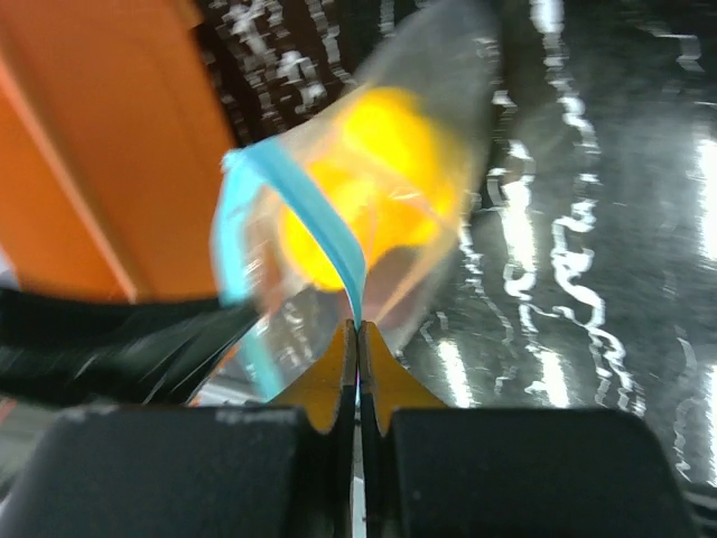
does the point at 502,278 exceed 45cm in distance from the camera no
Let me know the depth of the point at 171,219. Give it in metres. That's 0.345m.
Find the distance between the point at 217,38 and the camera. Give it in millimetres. About 368mm.
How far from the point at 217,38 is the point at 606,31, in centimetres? I get 29.6cm.
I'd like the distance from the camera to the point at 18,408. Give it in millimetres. About 178mm from the camera.
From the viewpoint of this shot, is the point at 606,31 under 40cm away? yes
